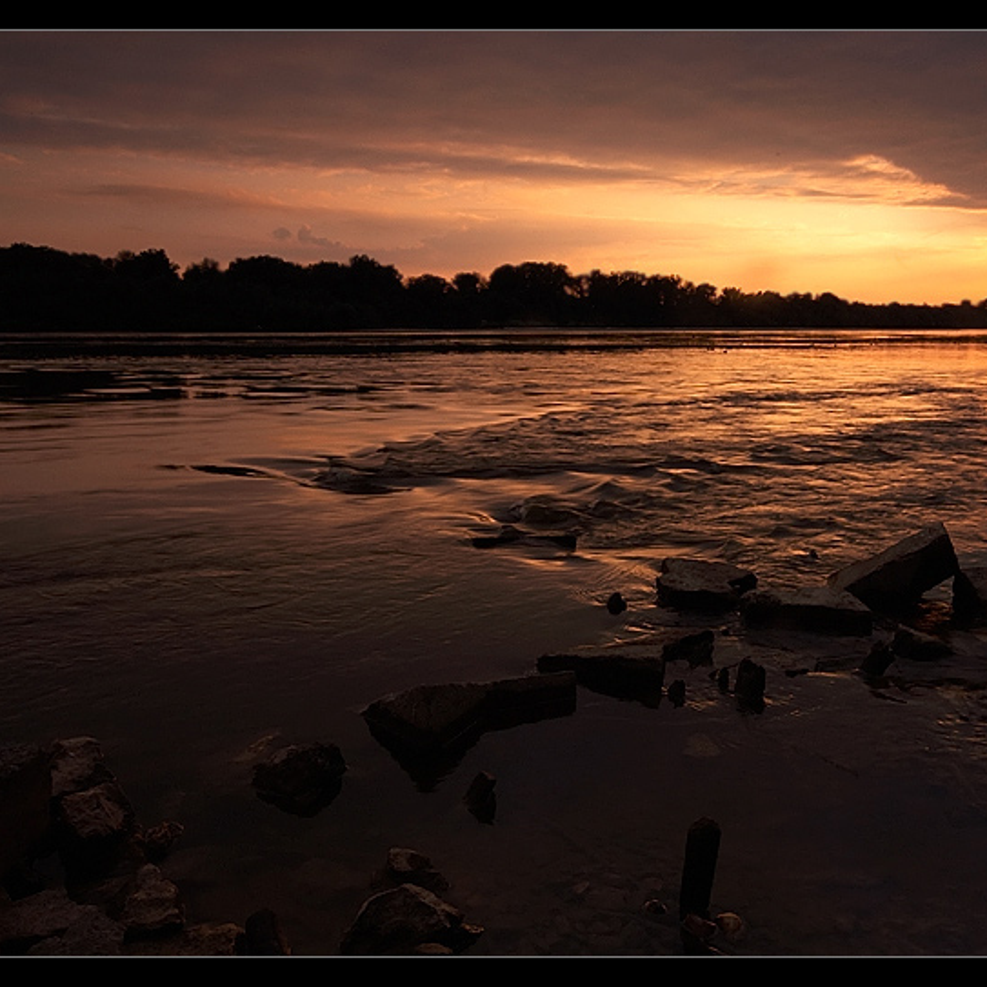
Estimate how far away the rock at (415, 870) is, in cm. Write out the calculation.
Opposite edges: (381, 874), (449, 885)
True size ≈ 25.8 cm
Apparent size = √((449 − 381)² + (885 − 874)²) = 69 px
Focal length ≈ 830 px
Distance from the camera = focal length × true size / apparent size = 830 × 25.8 / 69 = 310.3 cm
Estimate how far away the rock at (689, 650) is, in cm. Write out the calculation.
Opposite edges: (663, 655), (713, 646)
True size ≈ 33.0 cm
Apparent size = √((713 − 663)² + (655 − 646)²) = 51 px
Distance from the camera = focal length × true size / apparent size = 830 × 33.0 / 51 = 537.1 cm
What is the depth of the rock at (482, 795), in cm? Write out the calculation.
Opposite edges: (480, 771), (480, 823)
True size ≈ 23.0 cm
Apparent size = 823 − 771 = 52 px
Distance from the camera = focal length × true size / apparent size = 830 × 23.0 / 52 = 367.1 cm
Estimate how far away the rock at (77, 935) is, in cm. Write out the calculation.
Opposite edges: (27, 949), (122, 949)
True size ≈ 32.7 cm
Apparent size = 122 − 27 = 95 px
Distance from the camera = focal length × true size / apparent size = 830 × 32.7 / 95 = 285.7 cm
